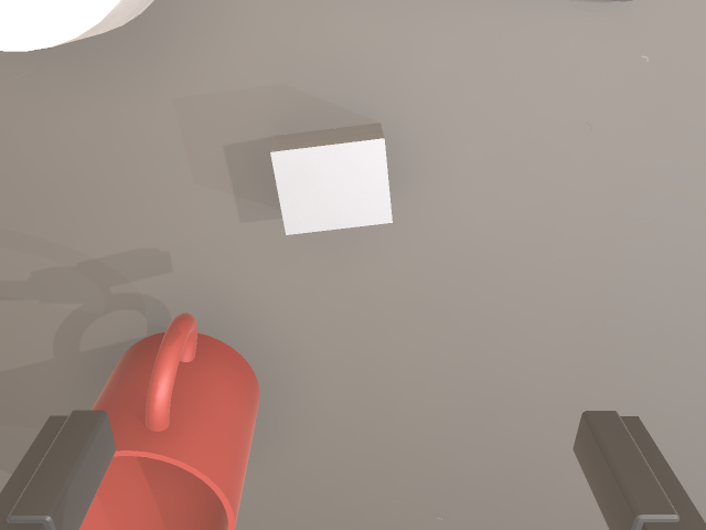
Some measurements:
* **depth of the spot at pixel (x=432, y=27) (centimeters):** 24.9
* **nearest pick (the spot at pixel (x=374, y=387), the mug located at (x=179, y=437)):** mug located at (x=179, y=437)
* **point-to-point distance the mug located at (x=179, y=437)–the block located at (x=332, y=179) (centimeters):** 13.1
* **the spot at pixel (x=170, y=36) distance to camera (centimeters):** 24.9
